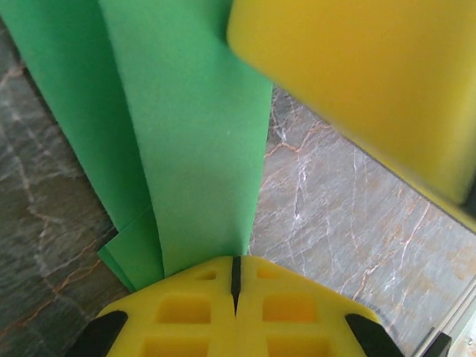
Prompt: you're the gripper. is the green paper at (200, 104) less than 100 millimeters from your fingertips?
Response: yes

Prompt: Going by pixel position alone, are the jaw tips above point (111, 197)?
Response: no

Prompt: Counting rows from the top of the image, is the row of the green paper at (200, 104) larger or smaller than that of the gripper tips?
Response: smaller

